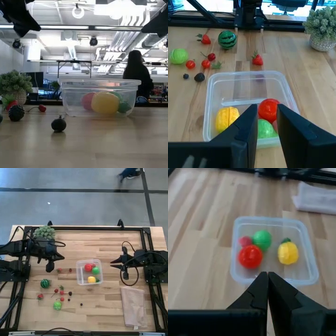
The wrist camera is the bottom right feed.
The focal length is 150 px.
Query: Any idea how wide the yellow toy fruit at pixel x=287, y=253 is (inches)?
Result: ~1.9 inches
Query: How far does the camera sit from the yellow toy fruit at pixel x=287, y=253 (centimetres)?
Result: ~35.4 centimetres
